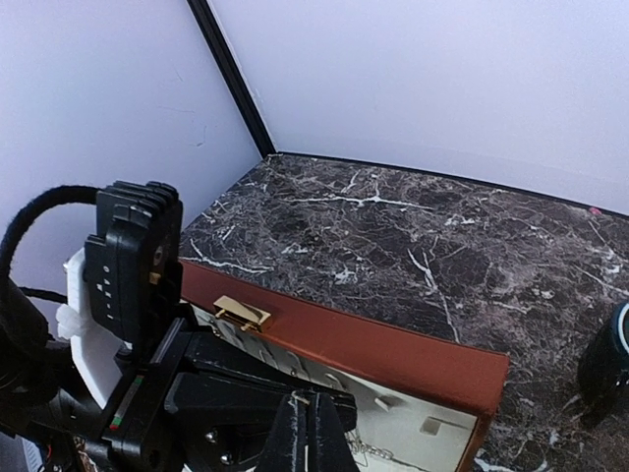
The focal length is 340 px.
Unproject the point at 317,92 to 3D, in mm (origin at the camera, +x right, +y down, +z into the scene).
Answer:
(24, -280, 617)

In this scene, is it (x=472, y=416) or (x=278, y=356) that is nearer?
(x=472, y=416)

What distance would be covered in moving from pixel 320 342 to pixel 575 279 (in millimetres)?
362

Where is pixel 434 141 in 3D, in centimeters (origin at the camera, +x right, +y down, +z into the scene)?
(21.8, -16.1, 52.3)

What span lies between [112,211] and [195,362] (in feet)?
0.247

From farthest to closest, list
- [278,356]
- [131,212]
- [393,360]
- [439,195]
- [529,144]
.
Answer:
[439,195], [529,144], [278,356], [393,360], [131,212]

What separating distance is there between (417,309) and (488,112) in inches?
11.96

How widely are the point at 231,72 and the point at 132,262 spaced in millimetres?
743

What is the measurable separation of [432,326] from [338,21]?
0.476 m

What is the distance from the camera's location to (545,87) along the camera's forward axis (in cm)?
33.4

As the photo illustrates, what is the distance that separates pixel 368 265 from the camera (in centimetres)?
44.8

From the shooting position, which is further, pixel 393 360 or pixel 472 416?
pixel 393 360

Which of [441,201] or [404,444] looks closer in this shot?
[404,444]

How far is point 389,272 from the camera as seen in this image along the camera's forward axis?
0.426 meters

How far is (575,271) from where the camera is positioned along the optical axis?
31.6cm

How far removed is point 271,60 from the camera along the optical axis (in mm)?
627

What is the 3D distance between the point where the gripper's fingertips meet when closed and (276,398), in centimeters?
4.0

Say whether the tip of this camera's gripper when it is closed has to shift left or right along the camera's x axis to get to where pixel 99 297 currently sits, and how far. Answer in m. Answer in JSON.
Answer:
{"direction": "left", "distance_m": 0.069}

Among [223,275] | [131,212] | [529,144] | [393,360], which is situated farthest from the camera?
[529,144]

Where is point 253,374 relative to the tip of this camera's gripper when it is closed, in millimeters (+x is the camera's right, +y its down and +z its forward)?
(-23, 7, 43)

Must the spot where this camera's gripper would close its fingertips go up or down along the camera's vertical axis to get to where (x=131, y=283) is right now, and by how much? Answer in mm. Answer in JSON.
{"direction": "up", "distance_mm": 38}

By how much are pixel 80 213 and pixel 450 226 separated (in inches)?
25.81

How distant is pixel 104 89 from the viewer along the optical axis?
0.533m

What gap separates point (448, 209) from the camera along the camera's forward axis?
1.537 ft

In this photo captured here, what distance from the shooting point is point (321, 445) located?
2.59 inches

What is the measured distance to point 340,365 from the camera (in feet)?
0.401

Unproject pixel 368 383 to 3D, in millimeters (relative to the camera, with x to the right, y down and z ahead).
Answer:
(26, 61, 129)
